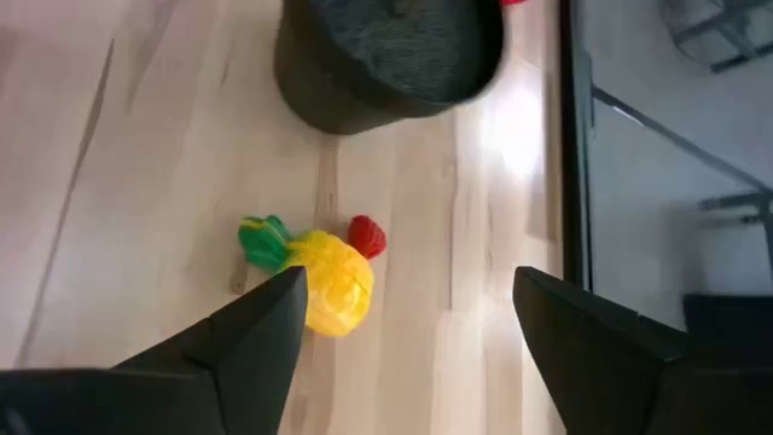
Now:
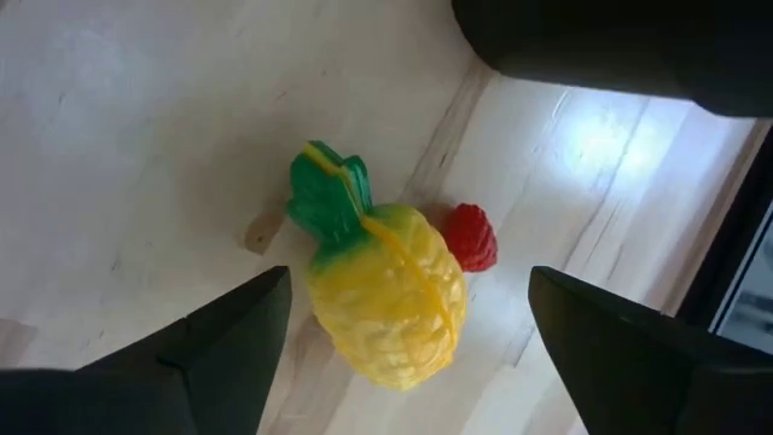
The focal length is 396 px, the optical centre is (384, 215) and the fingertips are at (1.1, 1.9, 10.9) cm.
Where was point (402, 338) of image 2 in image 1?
[329, 296]
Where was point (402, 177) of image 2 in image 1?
[309, 215]
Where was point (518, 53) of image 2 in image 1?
[352, 119]
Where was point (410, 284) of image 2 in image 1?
[321, 266]
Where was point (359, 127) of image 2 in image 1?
[269, 199]
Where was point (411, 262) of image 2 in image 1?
[318, 255]
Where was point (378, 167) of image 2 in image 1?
[291, 215]
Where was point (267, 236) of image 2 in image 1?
[242, 282]
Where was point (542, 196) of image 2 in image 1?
[410, 192]
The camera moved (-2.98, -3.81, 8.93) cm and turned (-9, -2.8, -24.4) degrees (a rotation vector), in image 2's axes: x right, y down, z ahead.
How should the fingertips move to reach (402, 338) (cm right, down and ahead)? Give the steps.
In image 1: (329, 296)
Lens distortion: small
Without the rotation = (329, 296) rotated by (9, 2.8, 24.4) degrees = (334, 209)
Disparity in y = 209 − 338 = -129 px
Pixels from centre = 209 − 215 = -6 px
Depth = (focal length × move down − pixels from centre × move ahead) ÷ disparity = (396 × (-3.81) − (-6) × 8.93) ÷ (-129) = (-1508.76 − (-53.58)) ÷ (-129) = -1455.18 ÷ (-129) = 11.3 cm
Right of the camera = (x − centre x) × depth ÷ focal length = (402 − 384) × 11.3 ÷ 396 = 0.5 cm
Down from the camera = (y − centre y) × depth ÷ focal length = (338 − 215) × 11.3 ÷ 396 = 3.5 cm
Offset = (right, down, depth) − fingertips = (0.5, 3.5, 11.3) − (1.1, 1.9, 10.9) = (-0.6, 1.6, 0.4) cm
Would closing now pinch that exact spot? maybe
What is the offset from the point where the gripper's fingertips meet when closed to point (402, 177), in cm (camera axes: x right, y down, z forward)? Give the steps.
In image 1: (309, 215)
Lens distortion: small
Without the rotation = (309, 215) rotated by (9, 2.8, 24.4) degrees = (347, 127)
Disparity in x = 347 − 402 = -55 px
Pixels from centre = 347 − 384 = -37 px
Depth = (focal length × move right − pixels from centre × move ahead) ÷ disparity = (396 × (-2.98) − (-37) × 8.93) ÷ (-55) = (-1180.08 − (-330.41)) ÷ (-55) = -849.67 ÷ (-55) = 15.4 cm
Right of the camera = (x − centre x) × depth ÷ focal length = (402 − 384) × 15.4 ÷ 396 = 0.7 cm
Down from the camera = (y − centre y) × depth ÷ focal length = (177 − 215) × 15.4 ÷ 396 = -1.5 cm
Offset = (right, down, depth) − fingertips = (0.7, -1.5, 15.4) − (1.1, 1.9, 10.9) = (-0.4, -3.4, 4.5) cm
Would closing now pinch that exact spot? no
